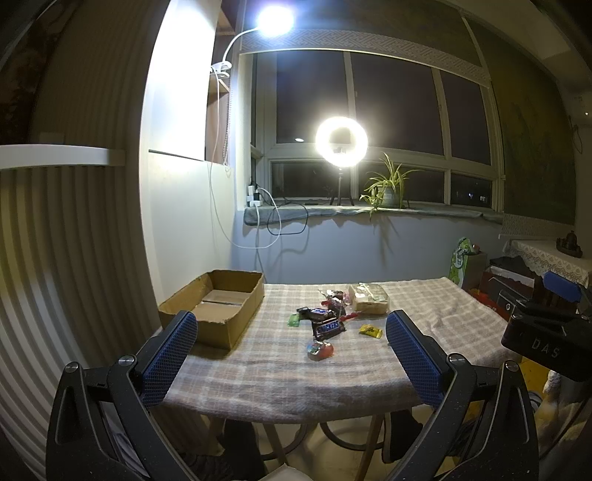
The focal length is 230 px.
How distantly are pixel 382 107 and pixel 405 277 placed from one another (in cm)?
121.1

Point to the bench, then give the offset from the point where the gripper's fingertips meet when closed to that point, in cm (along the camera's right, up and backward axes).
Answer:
(281,385), offset (-1.5, -16.3, -15.0)

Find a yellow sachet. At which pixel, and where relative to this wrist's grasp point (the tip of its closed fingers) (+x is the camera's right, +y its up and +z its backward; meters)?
[371, 331], offset (0.151, -0.128, -0.263)

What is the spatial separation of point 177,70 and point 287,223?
0.723 m

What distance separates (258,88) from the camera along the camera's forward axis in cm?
132.4

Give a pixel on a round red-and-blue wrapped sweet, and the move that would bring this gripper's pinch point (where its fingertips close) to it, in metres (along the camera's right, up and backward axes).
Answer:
(320,350), offset (0.046, -0.135, -0.212)

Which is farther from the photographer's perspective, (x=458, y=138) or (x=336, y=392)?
(x=458, y=138)

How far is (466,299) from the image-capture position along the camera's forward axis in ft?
1.503

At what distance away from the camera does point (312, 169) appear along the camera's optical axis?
156.2 cm

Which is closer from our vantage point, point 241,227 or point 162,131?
point 162,131

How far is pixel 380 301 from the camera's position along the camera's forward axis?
1.484 ft

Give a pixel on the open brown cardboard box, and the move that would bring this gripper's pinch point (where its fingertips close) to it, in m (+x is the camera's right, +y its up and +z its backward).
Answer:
(218, 307), offset (-0.172, -0.110, -0.372)

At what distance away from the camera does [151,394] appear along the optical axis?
0.211 feet

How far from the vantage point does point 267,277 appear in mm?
1037

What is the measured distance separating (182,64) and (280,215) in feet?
2.290

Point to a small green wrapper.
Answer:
[293, 320]

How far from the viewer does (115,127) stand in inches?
12.48

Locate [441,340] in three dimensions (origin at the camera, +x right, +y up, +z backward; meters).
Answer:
(0.281, -0.178, -0.334)

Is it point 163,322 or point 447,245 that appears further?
point 447,245

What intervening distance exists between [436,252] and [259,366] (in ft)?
3.181

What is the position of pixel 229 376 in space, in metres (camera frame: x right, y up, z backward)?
(-0.094, -0.197, -0.293)

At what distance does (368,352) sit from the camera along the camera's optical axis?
0.341m
